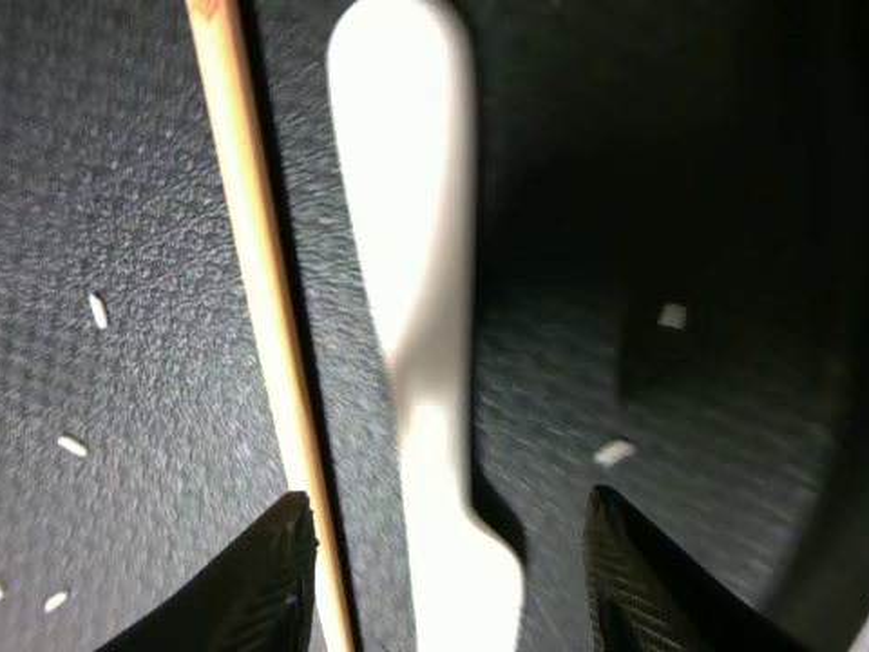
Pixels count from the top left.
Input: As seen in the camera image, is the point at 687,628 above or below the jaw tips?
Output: below
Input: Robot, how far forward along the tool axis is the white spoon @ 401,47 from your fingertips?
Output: approx. 37 millimetres
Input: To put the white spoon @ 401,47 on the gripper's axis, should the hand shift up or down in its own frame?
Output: up
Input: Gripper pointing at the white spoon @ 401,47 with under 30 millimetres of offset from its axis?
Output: no
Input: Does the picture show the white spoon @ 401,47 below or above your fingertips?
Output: above
